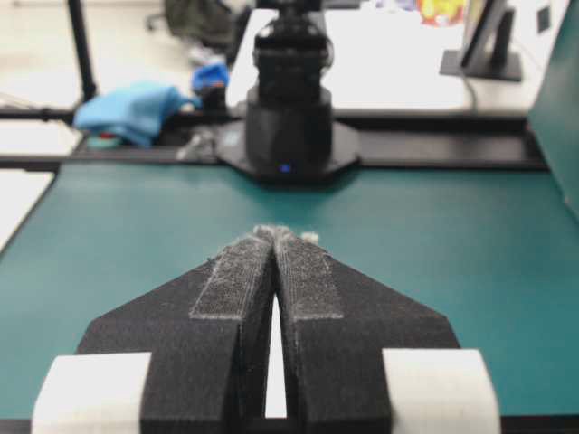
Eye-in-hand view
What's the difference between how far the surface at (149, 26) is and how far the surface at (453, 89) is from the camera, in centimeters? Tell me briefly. Around 285.4 centimeters, I think.
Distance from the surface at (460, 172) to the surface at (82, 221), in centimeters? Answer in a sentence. That's roughly 50.8 centimeters.
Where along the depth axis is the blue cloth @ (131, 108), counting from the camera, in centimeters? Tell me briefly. About 86.2 centimeters.
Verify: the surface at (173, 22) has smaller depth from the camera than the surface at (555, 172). Nope
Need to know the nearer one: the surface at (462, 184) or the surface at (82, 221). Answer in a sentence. That would be the surface at (82, 221).
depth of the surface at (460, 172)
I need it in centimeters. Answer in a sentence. It's 82.7 centimeters away.
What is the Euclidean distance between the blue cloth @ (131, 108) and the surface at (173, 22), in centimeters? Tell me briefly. 314.5 centimeters or so.
